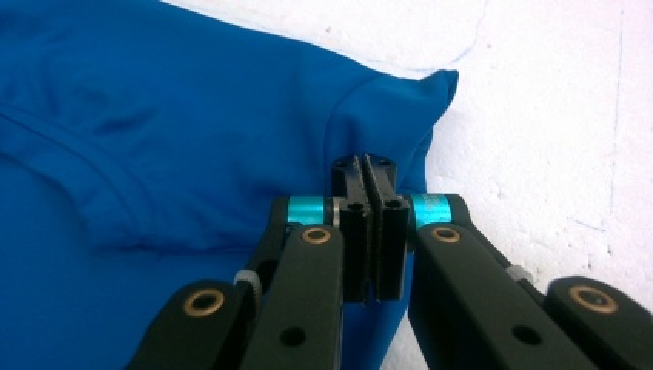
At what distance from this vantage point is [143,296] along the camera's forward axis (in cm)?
10.0

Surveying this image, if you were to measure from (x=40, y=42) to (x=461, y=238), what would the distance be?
0.731 ft

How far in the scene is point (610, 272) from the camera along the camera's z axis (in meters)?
0.118

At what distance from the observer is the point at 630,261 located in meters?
0.120

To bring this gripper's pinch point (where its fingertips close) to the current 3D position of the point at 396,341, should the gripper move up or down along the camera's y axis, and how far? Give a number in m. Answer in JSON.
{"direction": "down", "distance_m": 0.037}

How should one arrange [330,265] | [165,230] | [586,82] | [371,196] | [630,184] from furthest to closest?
[586,82] → [630,184] → [165,230] → [371,196] → [330,265]

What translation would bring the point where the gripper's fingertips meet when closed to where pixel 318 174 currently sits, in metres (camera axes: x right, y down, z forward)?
(-0.012, -0.010, 0.017)

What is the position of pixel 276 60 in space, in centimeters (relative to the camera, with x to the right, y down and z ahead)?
(-2.5, -6.2, 16.9)

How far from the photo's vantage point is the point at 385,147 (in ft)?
0.433

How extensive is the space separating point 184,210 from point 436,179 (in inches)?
3.80

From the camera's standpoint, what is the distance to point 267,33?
177mm

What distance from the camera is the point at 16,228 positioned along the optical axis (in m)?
0.115

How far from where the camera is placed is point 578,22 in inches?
7.25

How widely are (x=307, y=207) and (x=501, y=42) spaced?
0.511 ft

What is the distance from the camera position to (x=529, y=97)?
0.158 meters

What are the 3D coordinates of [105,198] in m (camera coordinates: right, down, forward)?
(-0.080, 0.005, 0.121)

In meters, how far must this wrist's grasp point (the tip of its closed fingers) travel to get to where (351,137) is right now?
0.033

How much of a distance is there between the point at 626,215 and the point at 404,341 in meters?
0.106

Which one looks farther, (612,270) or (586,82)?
(586,82)

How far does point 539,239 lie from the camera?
12.4 centimetres

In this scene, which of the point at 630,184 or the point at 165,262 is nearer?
the point at 165,262

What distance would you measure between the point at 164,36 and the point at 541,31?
0.667 feet

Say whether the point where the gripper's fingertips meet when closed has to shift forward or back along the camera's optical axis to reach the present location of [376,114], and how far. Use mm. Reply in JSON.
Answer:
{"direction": "forward", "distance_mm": 28}

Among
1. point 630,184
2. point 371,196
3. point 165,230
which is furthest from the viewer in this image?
point 630,184

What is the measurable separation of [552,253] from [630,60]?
12.3 cm

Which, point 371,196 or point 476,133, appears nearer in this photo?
point 371,196

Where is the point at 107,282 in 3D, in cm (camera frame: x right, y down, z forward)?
(-6.7, 3.0, 10.2)
